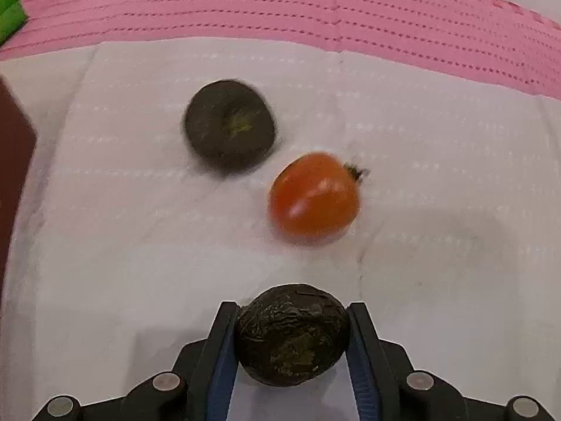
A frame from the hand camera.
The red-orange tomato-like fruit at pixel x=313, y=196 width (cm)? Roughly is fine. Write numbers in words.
three centimetres

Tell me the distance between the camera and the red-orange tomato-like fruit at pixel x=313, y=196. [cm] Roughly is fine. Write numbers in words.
thirteen centimetres

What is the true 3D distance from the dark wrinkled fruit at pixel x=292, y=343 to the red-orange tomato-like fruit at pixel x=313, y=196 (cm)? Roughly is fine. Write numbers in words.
five centimetres

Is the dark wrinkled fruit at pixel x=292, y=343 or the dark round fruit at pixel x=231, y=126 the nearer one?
the dark wrinkled fruit

